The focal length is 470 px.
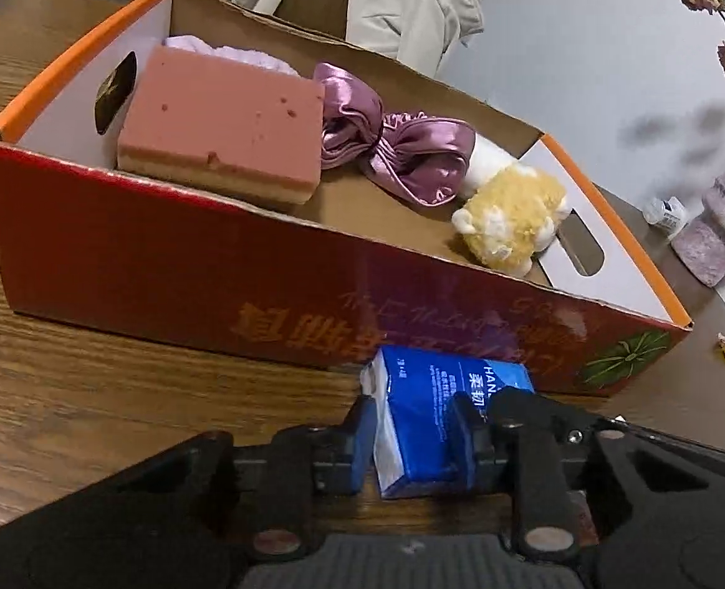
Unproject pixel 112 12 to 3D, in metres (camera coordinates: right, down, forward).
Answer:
(-0.252, -0.268, 0.343)

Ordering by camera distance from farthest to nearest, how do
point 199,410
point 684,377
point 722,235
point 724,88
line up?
point 724,88 > point 722,235 > point 684,377 > point 199,410

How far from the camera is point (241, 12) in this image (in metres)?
0.266

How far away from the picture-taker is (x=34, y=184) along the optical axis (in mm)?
101

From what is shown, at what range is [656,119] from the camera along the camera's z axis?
81.2 cm

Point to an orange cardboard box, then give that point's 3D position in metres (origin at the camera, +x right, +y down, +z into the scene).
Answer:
(180, 275), at (-0.056, -0.006, 0.135)

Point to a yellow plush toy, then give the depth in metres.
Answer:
(510,225), 0.267 metres

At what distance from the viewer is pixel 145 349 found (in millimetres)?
157

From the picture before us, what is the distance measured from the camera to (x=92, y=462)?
0.395 ft

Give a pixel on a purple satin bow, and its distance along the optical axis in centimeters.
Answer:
[392, 144], 29.6 centimeters

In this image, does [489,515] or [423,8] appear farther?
[423,8]

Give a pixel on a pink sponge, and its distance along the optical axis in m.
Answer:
(224,125), 0.211 m

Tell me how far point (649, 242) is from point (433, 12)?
64.9 cm

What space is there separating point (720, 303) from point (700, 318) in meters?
0.193

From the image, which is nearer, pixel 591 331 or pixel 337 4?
pixel 591 331

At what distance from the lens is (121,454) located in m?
0.127

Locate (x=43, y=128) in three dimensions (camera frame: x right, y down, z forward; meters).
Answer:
(-0.104, -0.052, 0.117)

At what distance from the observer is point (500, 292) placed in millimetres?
161

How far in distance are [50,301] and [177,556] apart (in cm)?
12.0

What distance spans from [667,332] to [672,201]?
62.8 centimetres

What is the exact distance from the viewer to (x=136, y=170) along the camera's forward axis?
190 mm

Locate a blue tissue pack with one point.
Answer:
[439, 418]
